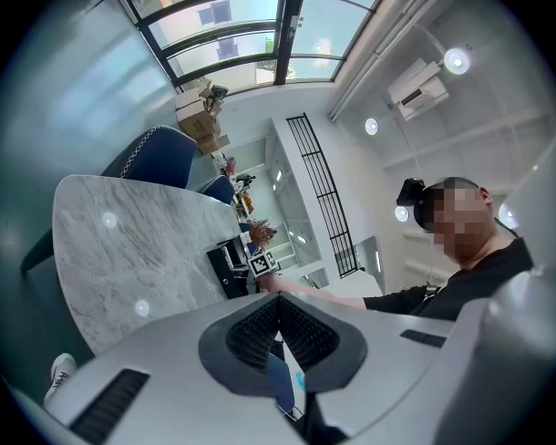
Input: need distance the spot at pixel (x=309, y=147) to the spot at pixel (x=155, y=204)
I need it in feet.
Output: 16.2 feet
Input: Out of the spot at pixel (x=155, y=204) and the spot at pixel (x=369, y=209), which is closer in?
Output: the spot at pixel (x=155, y=204)
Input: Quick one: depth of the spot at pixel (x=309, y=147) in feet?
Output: 14.0 feet
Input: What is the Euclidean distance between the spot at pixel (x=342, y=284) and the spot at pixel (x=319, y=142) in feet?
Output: 15.9 feet
